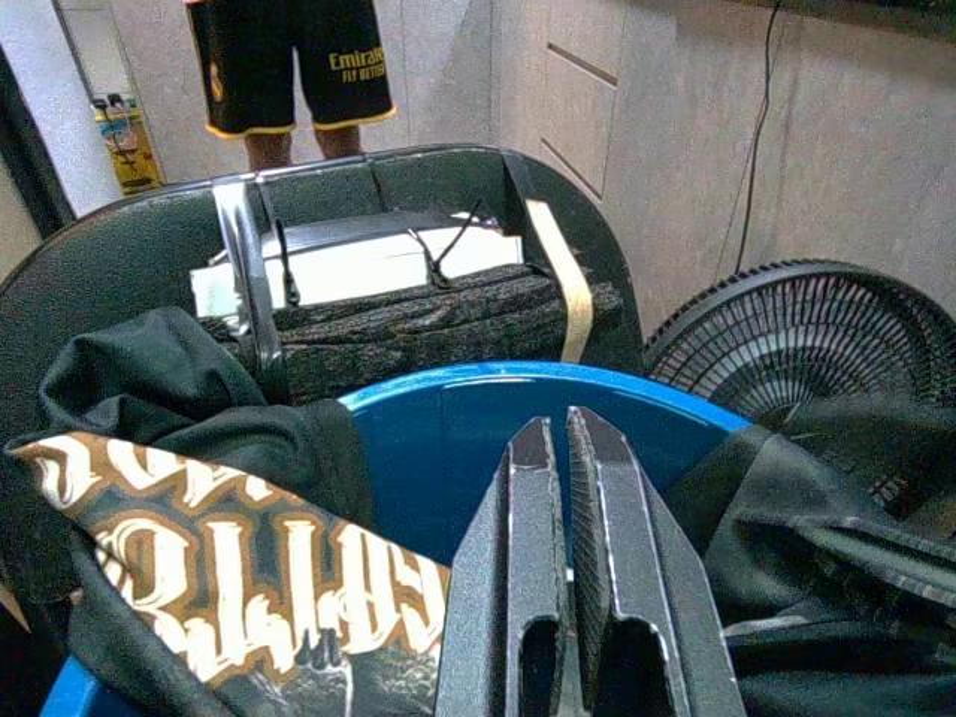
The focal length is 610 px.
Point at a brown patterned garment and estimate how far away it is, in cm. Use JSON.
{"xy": [296, 613], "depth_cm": 22.9}
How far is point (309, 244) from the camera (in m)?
0.335
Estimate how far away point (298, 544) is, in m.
0.245
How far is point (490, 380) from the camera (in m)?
0.313
